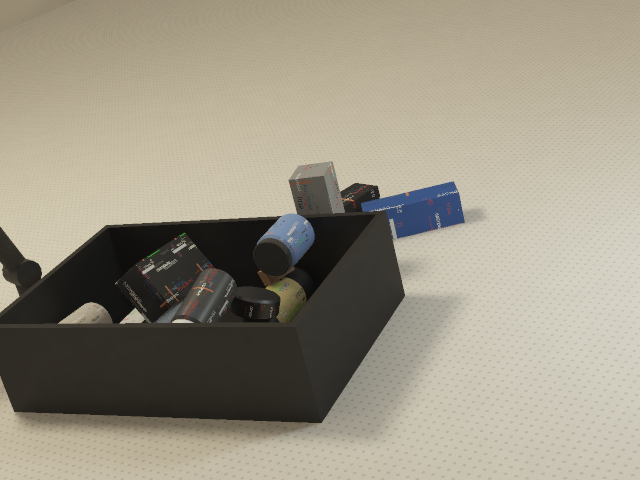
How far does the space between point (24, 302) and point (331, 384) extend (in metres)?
0.602

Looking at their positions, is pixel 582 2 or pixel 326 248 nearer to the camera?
pixel 326 248

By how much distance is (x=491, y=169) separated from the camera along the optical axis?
254.4cm

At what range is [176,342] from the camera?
179.9cm

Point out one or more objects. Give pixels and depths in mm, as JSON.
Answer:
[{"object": "box", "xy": [163, 277], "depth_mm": 1945}, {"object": "can", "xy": [255, 303], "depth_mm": 1910}]

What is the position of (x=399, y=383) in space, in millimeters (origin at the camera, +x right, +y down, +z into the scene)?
(125, 225, 1813)

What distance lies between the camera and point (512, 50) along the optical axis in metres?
3.348

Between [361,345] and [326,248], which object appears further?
[326,248]

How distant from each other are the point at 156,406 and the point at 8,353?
0.285m

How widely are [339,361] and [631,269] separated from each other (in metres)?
0.544

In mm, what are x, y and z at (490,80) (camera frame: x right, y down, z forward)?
(463, -433, 3135)

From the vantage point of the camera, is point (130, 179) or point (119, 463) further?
point (130, 179)

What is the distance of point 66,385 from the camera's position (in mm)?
1941

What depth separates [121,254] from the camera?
2.283 m

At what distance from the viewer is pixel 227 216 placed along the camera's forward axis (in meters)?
2.655

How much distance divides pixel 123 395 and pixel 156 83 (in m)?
2.242

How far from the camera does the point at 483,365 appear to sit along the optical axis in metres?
1.804

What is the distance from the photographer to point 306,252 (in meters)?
2.108
